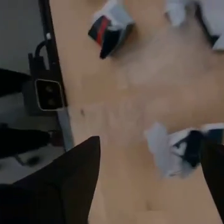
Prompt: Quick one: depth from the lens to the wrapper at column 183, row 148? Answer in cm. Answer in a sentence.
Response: The estimated depth of the wrapper at column 183, row 148 from the camera is 19.1cm.

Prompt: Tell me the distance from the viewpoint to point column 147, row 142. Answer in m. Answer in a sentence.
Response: Relative to the camera, point column 147, row 142 sits at a depth of 0.243m.

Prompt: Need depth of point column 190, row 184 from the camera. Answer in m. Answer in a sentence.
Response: Point column 190, row 184 has a depth from the camera of 0.224m.

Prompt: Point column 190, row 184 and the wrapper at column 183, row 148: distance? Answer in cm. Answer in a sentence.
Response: distance from point column 190, row 184 to the wrapper at column 183, row 148 is roughly 6.2cm

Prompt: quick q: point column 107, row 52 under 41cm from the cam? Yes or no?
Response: yes

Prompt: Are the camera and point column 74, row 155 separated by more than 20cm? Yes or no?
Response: no

